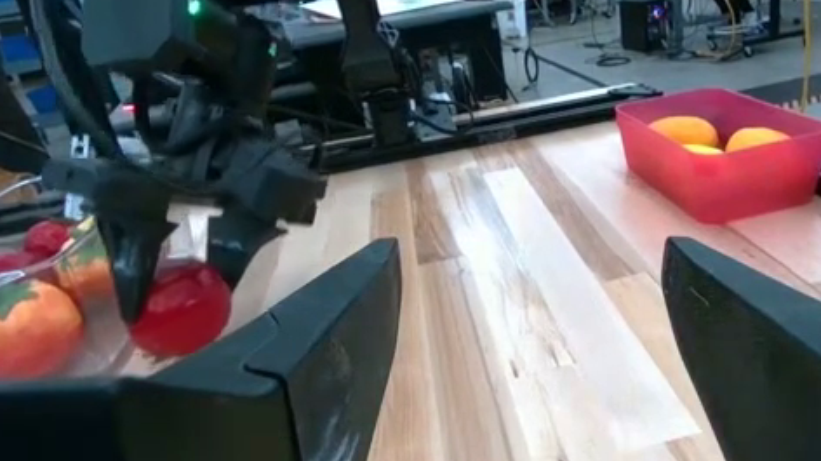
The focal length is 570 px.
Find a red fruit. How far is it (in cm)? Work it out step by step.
Position in the image: (185, 315)
Opposite edges: (165, 355), (207, 265)
Apparent span = sqrt((207 - 165)^2 + (355 - 265)^2) = 99 px
Actual span: about 6.2 cm
Distance from the camera = focal length * actual span / apparent span = 570 * 6.2 / 99 = 35.7 cm
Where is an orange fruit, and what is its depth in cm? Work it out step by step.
Position in the image: (687, 129)
Opposite edges: (652, 129), (717, 132)
Apparent span = sqrt((717 - 652)^2 + (132 - 129)^2) = 65 px
Actual span: about 6.5 cm
Distance from the camera = focal length * actual span / apparent span = 570 * 6.5 / 65 = 57.0 cm
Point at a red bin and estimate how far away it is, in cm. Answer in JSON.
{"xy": [754, 181], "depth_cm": 46.8}
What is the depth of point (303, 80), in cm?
102.0
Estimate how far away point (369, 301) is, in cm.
8.5
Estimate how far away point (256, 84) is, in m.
0.383
